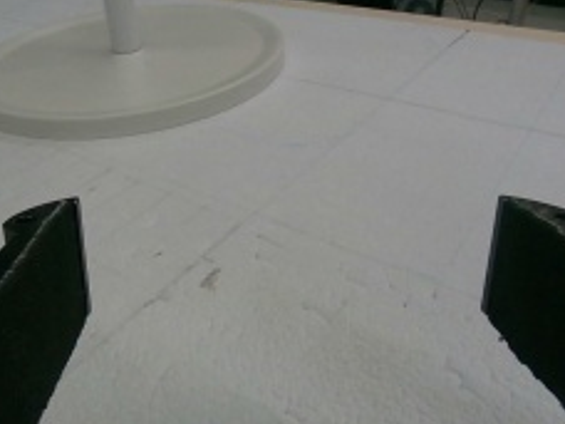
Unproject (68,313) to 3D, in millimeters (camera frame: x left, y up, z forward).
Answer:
(36, -17, 87)

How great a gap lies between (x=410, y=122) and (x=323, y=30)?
0.507 feet

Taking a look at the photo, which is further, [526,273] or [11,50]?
[11,50]

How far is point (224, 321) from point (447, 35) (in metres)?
0.291

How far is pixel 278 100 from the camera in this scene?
305 mm

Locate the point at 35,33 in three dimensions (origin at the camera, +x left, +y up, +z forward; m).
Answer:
(0.188, 0.136, 0.393)

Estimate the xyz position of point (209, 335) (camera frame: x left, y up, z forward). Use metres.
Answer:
(0.023, -0.038, 0.166)

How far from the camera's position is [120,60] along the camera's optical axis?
336 mm

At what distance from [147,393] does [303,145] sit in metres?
0.148

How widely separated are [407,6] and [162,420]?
174.1cm

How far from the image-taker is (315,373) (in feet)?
0.509

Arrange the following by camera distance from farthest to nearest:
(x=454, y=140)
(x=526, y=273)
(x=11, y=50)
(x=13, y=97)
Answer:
(x=11, y=50) → (x=13, y=97) → (x=454, y=140) → (x=526, y=273)

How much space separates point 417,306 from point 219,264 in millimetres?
69

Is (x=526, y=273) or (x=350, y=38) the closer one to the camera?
(x=526, y=273)

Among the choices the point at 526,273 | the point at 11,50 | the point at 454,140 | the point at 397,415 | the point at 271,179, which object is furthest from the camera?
the point at 11,50

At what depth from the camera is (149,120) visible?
10.88 inches

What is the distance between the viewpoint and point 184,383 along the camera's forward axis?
0.499ft

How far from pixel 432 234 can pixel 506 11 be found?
2.640 m

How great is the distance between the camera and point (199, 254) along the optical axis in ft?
0.651

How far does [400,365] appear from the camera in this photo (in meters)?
0.157

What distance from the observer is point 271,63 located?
1.059ft

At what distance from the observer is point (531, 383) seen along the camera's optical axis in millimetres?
152

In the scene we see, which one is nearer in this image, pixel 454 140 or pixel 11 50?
pixel 454 140
